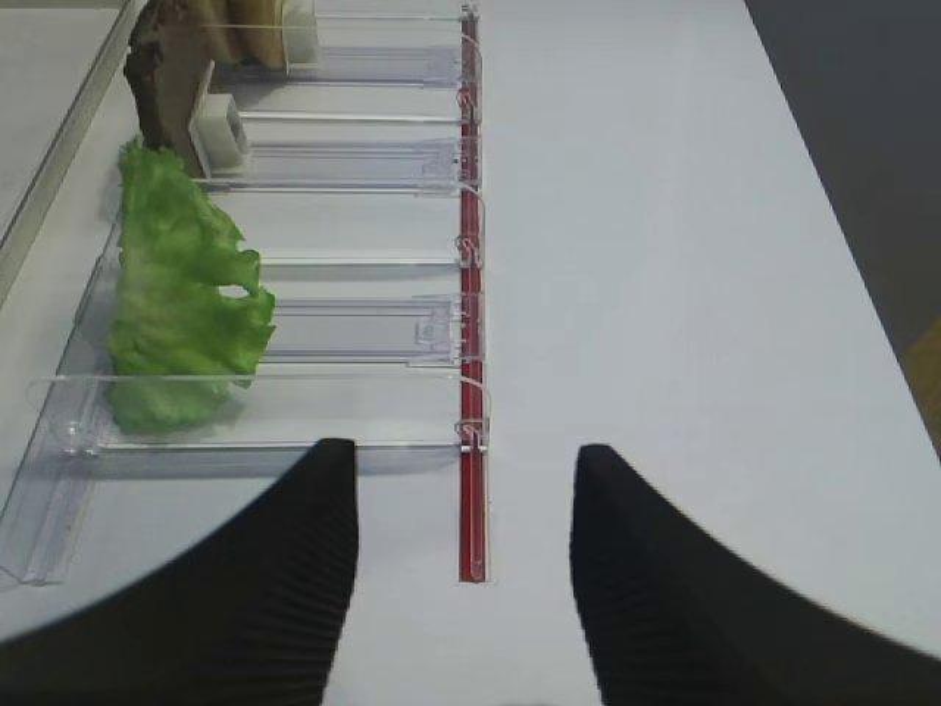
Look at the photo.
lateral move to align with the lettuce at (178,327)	11.7 cm left
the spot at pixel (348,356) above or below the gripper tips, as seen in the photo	above
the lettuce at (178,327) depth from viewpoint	28.9 cm
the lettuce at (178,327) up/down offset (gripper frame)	3.7 cm down
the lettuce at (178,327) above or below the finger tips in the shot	above
